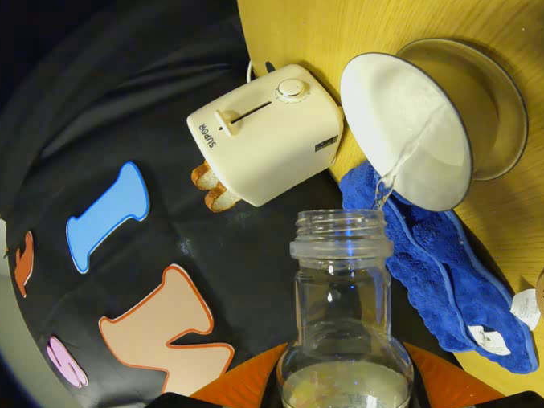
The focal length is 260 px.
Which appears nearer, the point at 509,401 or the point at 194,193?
the point at 509,401

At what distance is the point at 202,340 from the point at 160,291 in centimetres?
13.1

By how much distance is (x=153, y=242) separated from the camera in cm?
48.2

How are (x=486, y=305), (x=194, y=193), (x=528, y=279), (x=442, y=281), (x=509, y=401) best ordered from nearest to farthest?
1. (x=509, y=401)
2. (x=528, y=279)
3. (x=486, y=305)
4. (x=442, y=281)
5. (x=194, y=193)

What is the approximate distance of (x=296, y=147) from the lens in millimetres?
278

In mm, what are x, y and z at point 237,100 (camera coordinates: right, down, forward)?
(-48, -136, 279)

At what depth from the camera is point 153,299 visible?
43.4cm

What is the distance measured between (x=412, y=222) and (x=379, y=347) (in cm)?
16.2

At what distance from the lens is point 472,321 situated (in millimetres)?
171

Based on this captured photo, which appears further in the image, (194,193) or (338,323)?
(194,193)

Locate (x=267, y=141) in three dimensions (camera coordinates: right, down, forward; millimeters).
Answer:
(-7, -77, 275)

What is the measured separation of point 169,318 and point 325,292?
0.449 metres

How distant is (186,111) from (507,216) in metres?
0.586

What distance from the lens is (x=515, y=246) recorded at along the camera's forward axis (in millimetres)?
111

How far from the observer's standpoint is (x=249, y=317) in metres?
0.405

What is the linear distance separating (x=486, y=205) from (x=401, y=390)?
14.5 cm

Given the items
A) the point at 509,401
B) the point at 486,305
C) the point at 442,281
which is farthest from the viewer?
the point at 442,281

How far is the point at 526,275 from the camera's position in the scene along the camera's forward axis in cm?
10.4

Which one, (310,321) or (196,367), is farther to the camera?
(196,367)

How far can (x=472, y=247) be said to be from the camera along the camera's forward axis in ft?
0.507

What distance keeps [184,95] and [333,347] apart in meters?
0.600

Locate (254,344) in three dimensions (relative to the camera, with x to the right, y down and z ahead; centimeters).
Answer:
(-4.7, 26.9, 38.6)

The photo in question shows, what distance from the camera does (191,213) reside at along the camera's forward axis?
0.490m
